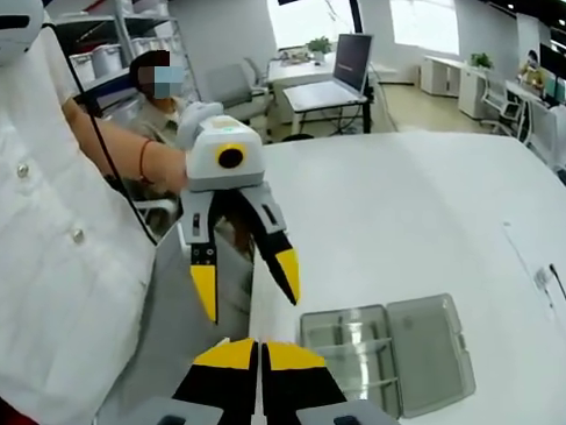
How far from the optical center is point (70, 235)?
0.16 meters

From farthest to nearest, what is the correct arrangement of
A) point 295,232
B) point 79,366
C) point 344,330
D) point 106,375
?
point 295,232
point 344,330
point 106,375
point 79,366

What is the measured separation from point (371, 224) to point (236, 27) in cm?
414.4

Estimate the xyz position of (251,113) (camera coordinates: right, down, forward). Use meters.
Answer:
(-0.305, -1.022, 2.375)

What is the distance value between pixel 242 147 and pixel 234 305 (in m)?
0.27

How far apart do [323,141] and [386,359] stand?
67.8 cm

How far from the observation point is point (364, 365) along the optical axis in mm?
277

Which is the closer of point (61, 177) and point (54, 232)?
point (54, 232)

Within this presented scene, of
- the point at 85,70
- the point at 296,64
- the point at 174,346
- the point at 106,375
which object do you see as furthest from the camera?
the point at 296,64

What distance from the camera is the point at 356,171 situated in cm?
62.9

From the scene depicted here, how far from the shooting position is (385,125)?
2614 millimetres

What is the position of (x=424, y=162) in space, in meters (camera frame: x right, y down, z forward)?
(0.418, -0.152, 0.627)

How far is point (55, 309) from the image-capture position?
0.398 ft

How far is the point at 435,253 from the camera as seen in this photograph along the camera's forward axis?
39.7cm

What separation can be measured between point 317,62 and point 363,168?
7.624 ft

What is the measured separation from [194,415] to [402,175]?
66.3 cm

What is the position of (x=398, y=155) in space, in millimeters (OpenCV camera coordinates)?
(348, -175, 671)

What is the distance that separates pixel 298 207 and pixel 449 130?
2.95 m

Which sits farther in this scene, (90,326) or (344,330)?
(344,330)

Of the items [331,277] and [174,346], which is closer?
[174,346]

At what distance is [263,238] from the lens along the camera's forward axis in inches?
9.17

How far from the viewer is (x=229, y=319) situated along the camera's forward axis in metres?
0.36

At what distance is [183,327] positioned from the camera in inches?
10.93
